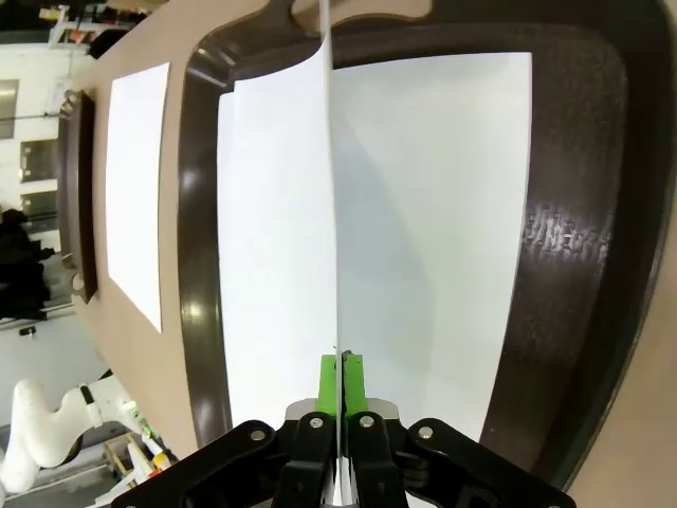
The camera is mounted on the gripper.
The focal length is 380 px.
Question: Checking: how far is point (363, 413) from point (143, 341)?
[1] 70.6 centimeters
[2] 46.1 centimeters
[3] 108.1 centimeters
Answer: [2] 46.1 centimeters

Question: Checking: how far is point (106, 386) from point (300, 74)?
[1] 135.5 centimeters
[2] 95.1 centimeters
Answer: [2] 95.1 centimeters

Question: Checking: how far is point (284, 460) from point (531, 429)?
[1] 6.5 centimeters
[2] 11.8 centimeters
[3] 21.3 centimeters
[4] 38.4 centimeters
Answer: [2] 11.8 centimeters

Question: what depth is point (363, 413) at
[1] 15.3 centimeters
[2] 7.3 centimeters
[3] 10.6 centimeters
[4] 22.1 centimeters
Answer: [3] 10.6 centimeters

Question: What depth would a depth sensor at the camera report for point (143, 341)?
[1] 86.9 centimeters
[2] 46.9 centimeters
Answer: [2] 46.9 centimeters

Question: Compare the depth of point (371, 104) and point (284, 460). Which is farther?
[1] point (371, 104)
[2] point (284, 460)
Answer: [1] point (371, 104)

